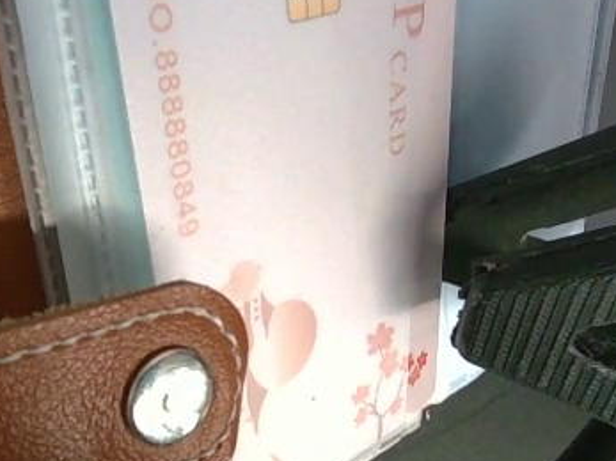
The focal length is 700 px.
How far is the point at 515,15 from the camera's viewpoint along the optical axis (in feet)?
0.418

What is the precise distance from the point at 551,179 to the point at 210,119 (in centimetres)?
6.4

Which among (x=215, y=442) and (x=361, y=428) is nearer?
(x=215, y=442)

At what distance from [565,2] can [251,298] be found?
9.3cm

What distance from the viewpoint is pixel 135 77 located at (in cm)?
6.7

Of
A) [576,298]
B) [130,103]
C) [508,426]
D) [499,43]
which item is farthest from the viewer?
[508,426]

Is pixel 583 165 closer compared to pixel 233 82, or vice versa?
pixel 233 82

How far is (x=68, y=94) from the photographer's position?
62mm

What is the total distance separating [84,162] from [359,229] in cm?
4.6

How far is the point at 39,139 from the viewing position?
6.0 cm

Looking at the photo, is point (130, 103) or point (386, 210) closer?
point (130, 103)

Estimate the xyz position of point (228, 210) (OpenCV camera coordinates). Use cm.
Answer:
(-0.9, -0.2, 8.0)

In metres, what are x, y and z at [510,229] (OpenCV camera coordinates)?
(0.033, 0.000, 0.121)

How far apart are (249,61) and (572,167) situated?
61 millimetres

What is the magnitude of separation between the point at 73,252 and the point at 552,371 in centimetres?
7.3

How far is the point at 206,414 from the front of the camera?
0.221 feet

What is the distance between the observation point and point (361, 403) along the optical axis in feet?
0.365

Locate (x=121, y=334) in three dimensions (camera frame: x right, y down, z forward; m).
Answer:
(-0.016, 0.009, 0.059)

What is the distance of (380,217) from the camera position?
10.3 centimetres

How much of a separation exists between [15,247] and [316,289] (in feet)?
0.146

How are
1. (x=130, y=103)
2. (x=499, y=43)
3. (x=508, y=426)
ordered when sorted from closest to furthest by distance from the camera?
(x=130, y=103), (x=499, y=43), (x=508, y=426)

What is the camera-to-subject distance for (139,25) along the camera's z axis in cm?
6.6

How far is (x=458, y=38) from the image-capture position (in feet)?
0.376
